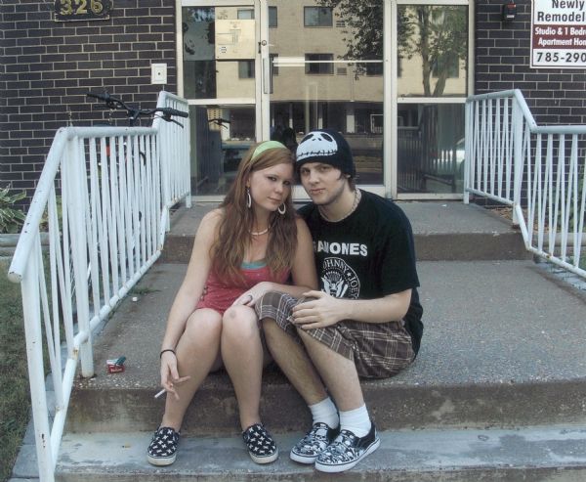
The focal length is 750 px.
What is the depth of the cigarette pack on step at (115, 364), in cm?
302.0
